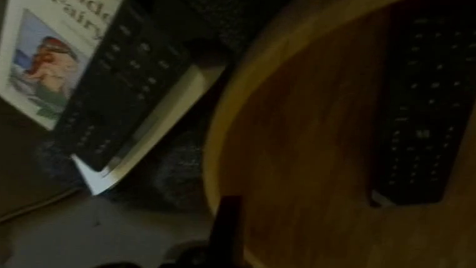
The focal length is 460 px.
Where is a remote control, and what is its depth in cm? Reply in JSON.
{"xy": [433, 94], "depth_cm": 25.9}
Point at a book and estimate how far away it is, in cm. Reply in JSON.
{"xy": [45, 59], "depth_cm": 30.0}
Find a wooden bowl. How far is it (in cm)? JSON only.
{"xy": [305, 175], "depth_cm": 31.0}
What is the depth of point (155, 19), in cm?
23.0
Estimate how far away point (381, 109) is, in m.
0.277
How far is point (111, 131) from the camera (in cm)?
30.5
